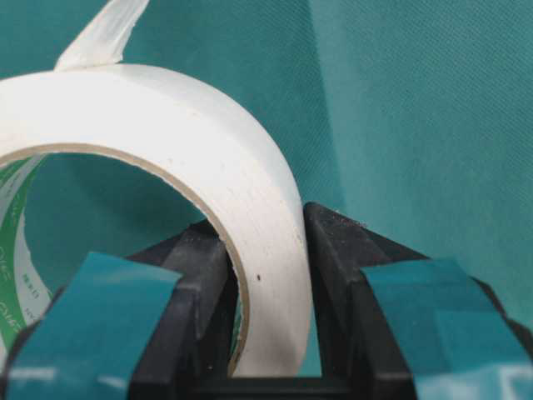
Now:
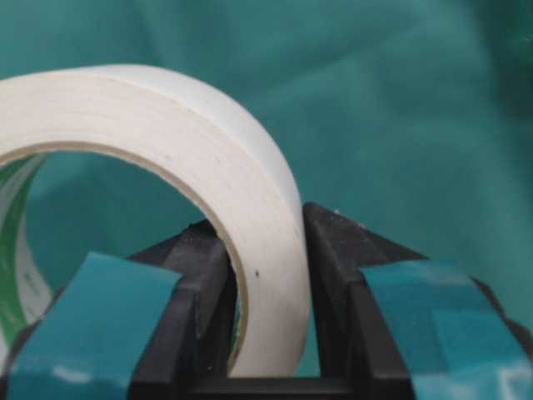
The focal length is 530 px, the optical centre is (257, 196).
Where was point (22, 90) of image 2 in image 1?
moved
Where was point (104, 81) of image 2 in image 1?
moved
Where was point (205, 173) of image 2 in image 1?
moved
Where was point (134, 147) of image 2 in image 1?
moved
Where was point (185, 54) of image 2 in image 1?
out of view
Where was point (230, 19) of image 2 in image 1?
out of view
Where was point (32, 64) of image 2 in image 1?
out of view
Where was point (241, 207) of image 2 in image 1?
moved
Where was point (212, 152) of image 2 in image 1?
moved
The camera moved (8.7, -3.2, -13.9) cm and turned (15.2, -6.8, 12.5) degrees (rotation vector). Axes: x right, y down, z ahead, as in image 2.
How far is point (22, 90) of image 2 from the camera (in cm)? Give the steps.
In image 1: it moved, so can't triangulate
Estimated depth ≈ 10.4 cm
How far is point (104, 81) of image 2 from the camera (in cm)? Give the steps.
In image 1: it moved, so can't triangulate
Estimated depth ≈ 10.4 cm
